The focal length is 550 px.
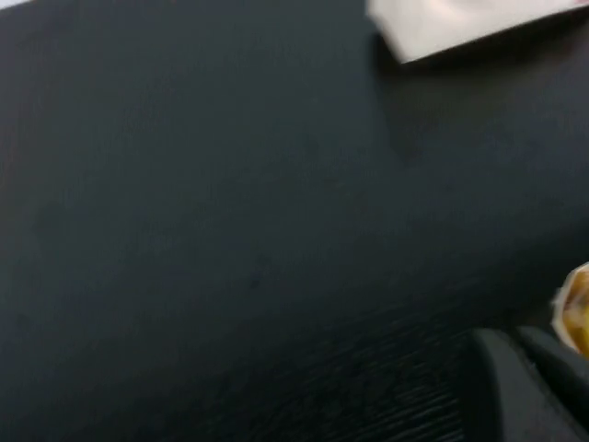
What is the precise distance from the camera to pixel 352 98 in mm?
399

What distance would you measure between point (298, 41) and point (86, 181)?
19.3cm

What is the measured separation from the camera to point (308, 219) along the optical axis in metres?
0.350

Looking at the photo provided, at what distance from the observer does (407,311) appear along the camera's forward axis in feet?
1.021

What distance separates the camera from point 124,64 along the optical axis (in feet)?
1.467

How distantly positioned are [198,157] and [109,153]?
0.067m

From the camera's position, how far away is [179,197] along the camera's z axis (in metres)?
0.374

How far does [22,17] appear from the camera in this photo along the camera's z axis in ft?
1.597

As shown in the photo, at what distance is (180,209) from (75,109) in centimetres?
13.7

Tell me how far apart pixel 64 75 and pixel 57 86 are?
0.011 m

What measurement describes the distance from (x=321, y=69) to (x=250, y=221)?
0.139m

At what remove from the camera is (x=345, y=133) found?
383mm

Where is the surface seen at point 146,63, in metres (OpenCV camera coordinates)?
(-0.115, -0.132, 0.445)

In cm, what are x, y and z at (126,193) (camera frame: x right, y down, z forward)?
(-11.2, -2.4, 38.1)

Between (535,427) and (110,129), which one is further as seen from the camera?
(110,129)

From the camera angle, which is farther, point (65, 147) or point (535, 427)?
point (65, 147)

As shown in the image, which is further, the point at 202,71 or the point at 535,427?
the point at 202,71

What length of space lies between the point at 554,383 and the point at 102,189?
34.6 cm

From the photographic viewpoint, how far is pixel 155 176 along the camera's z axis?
1.267 feet

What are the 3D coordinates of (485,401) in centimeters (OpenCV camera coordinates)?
(3.4, 3.0, 9.7)

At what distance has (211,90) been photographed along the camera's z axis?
42.1 cm
